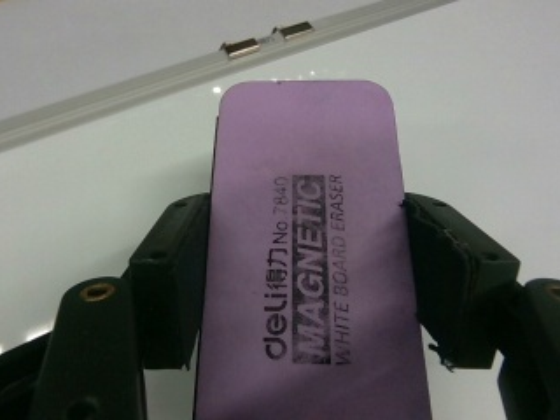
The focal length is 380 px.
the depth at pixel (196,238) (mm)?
80 millimeters or so.

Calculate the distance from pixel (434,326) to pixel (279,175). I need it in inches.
Somewhere around 1.9 inches.

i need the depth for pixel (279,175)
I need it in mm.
Approximately 93 millimeters.

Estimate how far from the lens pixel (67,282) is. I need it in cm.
Its depth is about 14.4 centimeters.

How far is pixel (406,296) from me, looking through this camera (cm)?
8.2 centimeters, roughly.

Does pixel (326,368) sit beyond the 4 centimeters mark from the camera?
yes

